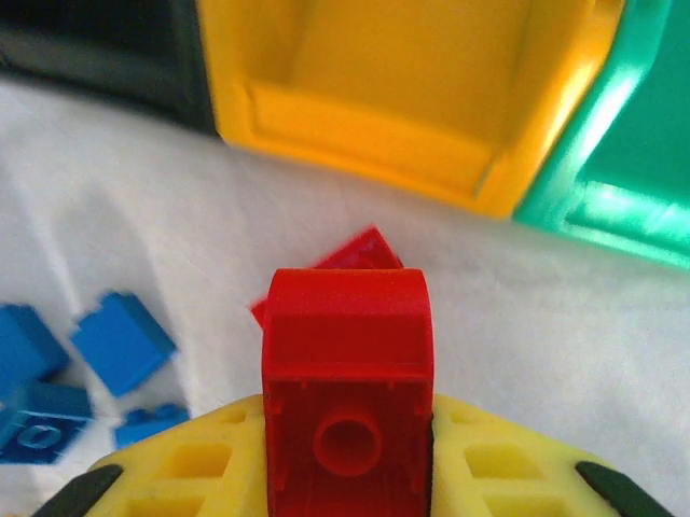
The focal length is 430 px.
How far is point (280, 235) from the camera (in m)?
0.20
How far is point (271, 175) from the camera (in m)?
0.20
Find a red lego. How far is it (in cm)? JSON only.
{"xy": [348, 363], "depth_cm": 7.7}
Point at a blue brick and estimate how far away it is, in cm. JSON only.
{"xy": [121, 339], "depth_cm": 19.5}
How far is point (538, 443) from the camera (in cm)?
6.8
